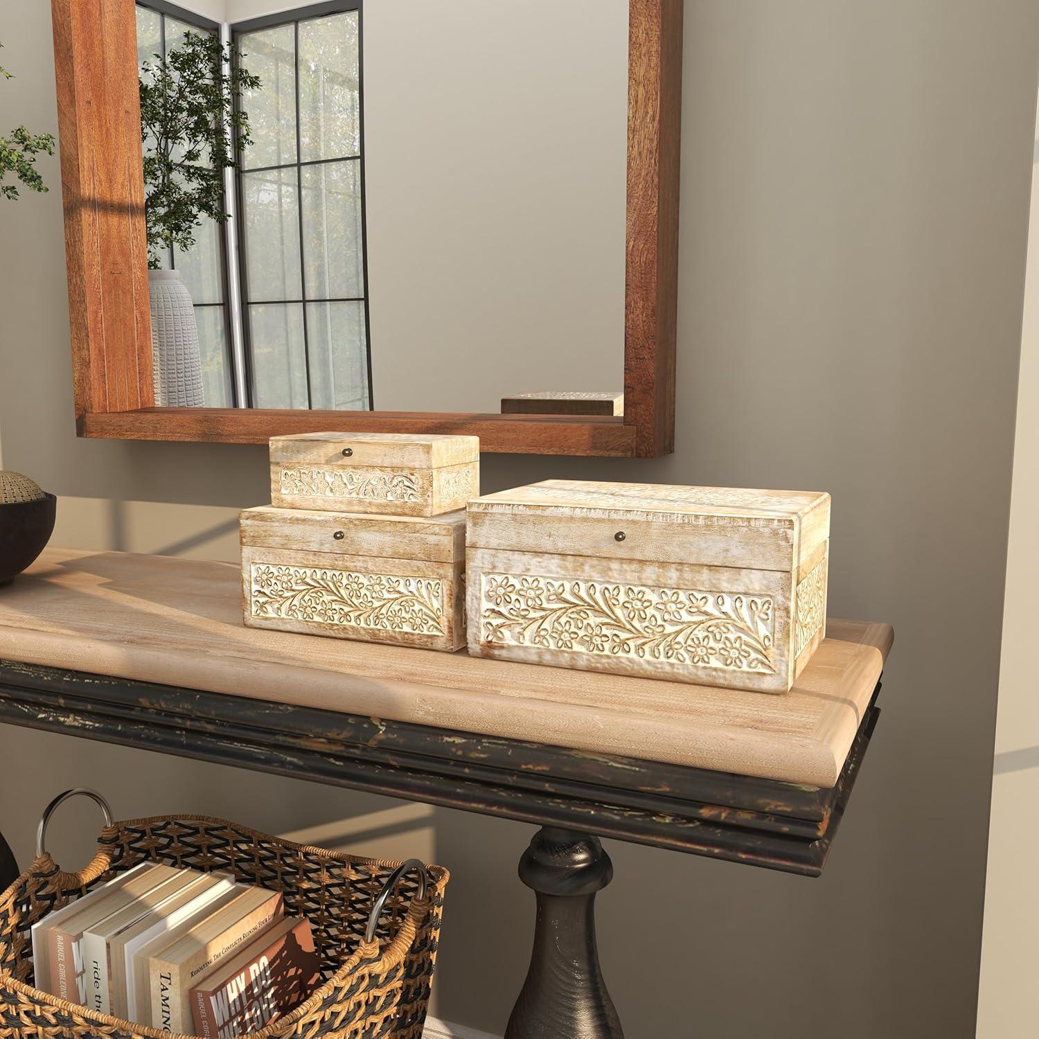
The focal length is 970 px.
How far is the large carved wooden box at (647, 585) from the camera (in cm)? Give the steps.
Opposite edges: (466, 576), (827, 594)
Actual size ≈ 27.7 cm
Size in the image = √((827 - 466)² + (594 - 576)²) = 361 px
Distance = focal length · actual size / size in the image = 970 · 27.7 / 361 = 74.4 cm
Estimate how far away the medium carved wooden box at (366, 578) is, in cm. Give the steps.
Opposite edges: (240, 575), (465, 582)
Actual size ≈ 19.9 cm
Size in the image = √((465 - 240)² + (582 - 575)²) = 225 px
Distance = focal length · actual size / size in the image = 970 · 19.9 / 225 = 85.8 cm
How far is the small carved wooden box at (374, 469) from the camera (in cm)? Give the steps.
Opposite edges: (269, 470), (479, 476)
Actual size ≈ 19.4 cm
Size in the image = √((479 - 269)² + (476 - 470)²) = 210 px
Distance = focal length · actual size / size in the image = 970 · 19.4 / 210 = 89.6 cm
